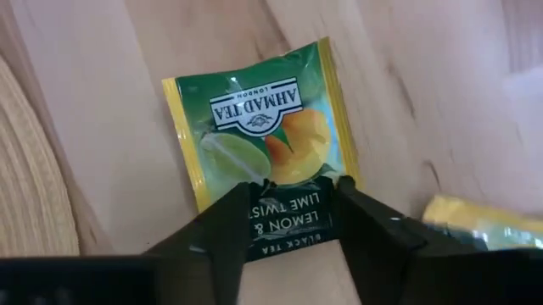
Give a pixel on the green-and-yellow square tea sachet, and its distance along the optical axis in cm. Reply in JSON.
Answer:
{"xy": [265, 161], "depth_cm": 9.7}

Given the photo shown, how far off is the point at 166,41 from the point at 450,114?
0.11 m

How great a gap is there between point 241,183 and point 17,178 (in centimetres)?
8.3

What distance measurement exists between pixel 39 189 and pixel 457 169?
155 millimetres

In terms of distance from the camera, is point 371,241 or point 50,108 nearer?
point 371,241

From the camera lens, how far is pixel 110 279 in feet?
0.12

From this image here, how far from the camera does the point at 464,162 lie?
100 millimetres

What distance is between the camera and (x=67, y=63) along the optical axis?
0.10 m

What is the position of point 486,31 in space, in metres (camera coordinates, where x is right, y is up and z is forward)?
(0.078, 0.043, 0.099)

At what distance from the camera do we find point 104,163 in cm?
10.1

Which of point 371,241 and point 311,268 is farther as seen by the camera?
point 311,268

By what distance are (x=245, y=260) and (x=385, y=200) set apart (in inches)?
2.19

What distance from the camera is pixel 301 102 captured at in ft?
0.32

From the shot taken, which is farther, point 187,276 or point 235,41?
point 235,41

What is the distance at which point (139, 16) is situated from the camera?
99 millimetres

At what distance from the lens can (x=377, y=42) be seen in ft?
0.33

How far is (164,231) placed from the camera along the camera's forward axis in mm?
102

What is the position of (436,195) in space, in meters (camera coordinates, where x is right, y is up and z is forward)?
(0.061, -0.017, 0.101)
